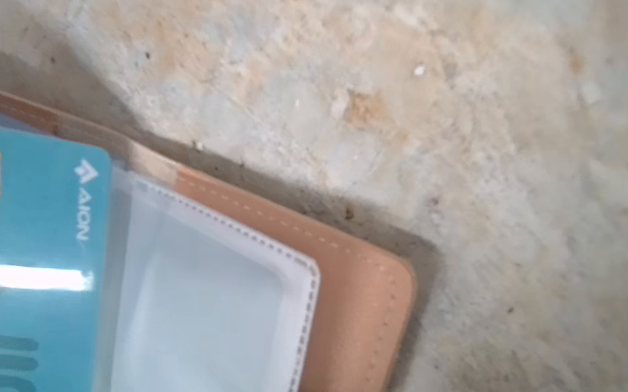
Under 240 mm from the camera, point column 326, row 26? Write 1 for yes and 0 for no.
1
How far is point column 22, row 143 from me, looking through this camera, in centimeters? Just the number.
10.7
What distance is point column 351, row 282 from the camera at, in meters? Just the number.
0.088
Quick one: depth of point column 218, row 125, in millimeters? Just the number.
110
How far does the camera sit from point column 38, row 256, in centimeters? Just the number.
11.5
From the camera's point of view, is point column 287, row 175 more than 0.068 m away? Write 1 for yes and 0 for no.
1
